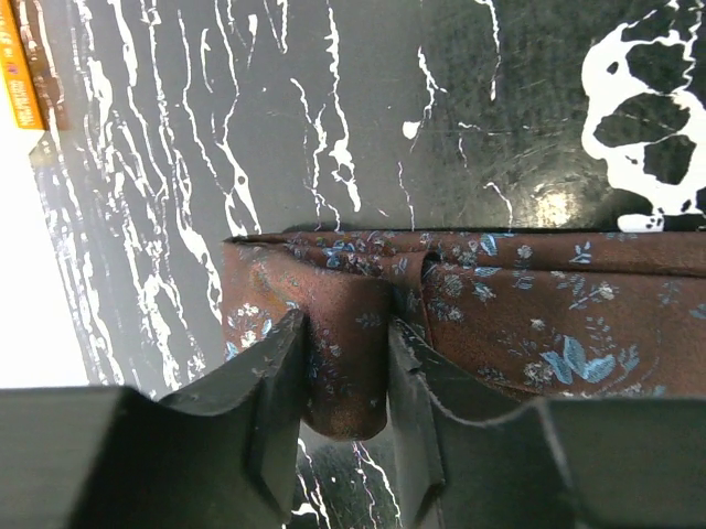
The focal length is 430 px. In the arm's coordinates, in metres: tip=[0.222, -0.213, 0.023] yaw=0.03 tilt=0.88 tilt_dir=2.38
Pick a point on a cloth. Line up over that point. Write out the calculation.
Cloth: pixel (587, 314)
Going straight down, the gripper lands at: (378, 310)
Error right in the image: about 0.072 m
Error up in the image: about 0.022 m
Image right, in the arm's axes = (cos(yaw), sin(yaw)) = (cos(0.03), sin(0.03)) = (1.000, 0.030)
Image up, in the arm's axes = (-sin(yaw), cos(yaw)) = (-0.030, 1.000)
Move = error right * image right + error up * image up = 0.072 * (1.000, 0.030) + 0.022 * (-0.030, 1.000) = (0.071, 0.024) m
New position = tip + move = (0.222, -0.213) + (0.071, 0.024) = (0.293, -0.189) m
Distance to move = sqrt(0.071^2 + 0.024^2) = 0.075 m
Lined up to begin with (within 0.02 m)? 0.075 >= 0.02, so no
